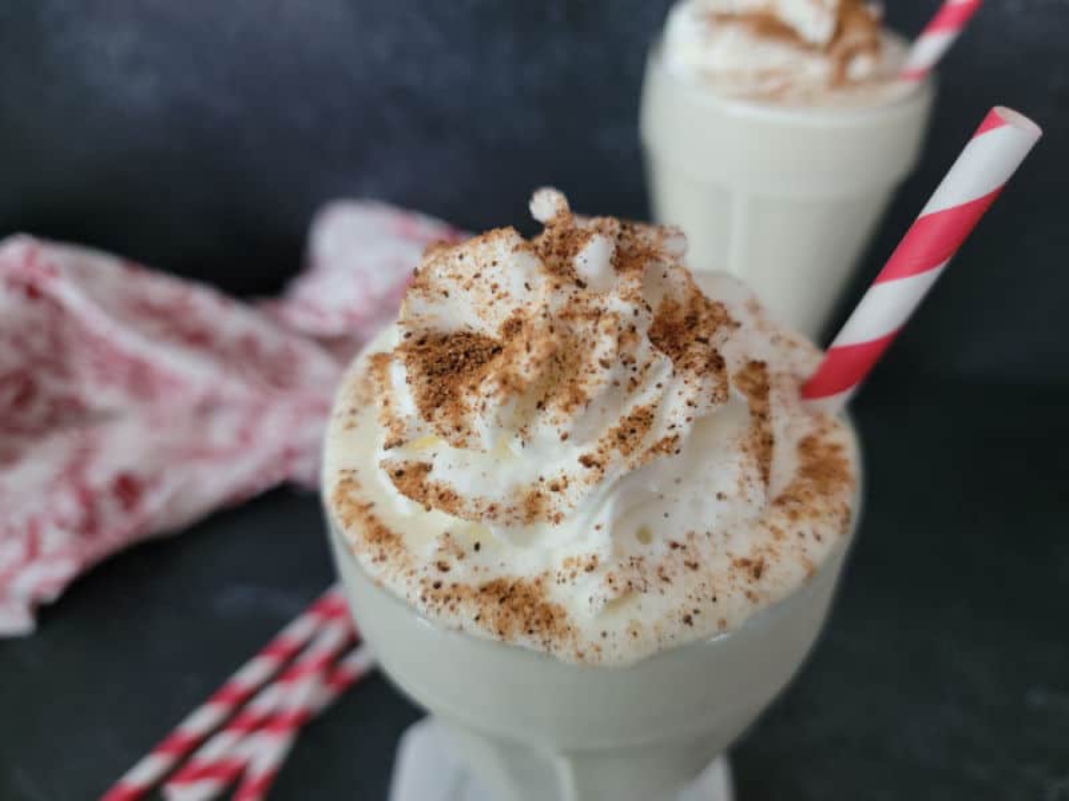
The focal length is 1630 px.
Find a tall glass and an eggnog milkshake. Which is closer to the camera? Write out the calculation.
Tall glass: at (777, 184), depth ≈ 44.8 cm
Eggnog milkshake: at (585, 446), depth ≈ 27.4 cm
Depths: 27.4 < 44.8
Closer to the camera: eggnog milkshake
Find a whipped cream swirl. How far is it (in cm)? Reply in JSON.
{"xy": [545, 369], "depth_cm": 27.3}
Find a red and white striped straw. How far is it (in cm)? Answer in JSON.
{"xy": [922, 255], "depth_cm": 28.9}
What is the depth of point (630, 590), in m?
0.266
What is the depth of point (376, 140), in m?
0.508
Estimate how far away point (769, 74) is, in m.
0.434
